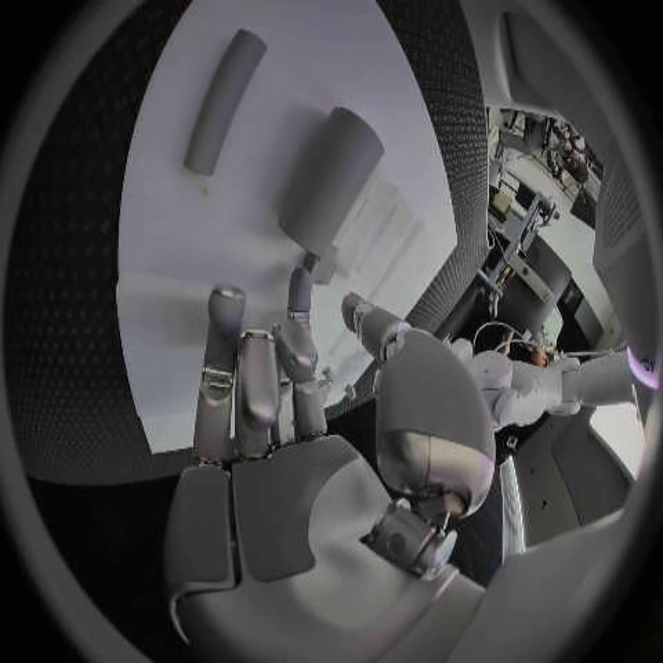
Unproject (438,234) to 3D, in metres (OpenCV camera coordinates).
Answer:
(0.153, -0.108, 0.216)

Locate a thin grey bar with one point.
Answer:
(224, 101)

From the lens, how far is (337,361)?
0.282m

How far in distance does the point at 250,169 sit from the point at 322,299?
108 millimetres

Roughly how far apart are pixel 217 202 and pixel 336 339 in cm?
18.0

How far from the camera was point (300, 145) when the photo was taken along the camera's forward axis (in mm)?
81

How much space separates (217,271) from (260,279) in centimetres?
3.0

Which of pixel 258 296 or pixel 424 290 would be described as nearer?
pixel 258 296

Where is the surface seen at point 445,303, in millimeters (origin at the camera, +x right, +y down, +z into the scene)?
(368, -72, 507)

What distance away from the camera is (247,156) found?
72 mm

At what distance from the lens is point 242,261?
0.351 feet

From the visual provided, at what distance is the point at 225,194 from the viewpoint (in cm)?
7.8

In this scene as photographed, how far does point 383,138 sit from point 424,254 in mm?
164

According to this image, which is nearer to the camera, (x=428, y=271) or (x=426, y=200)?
(x=426, y=200)

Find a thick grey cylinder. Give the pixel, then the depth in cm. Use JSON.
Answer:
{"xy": [332, 181], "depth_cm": 7.5}

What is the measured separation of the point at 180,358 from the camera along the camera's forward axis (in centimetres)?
12.1

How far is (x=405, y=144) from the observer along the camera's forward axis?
107 mm

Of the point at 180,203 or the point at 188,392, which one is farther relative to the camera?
the point at 188,392

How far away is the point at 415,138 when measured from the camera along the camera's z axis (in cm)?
10.6
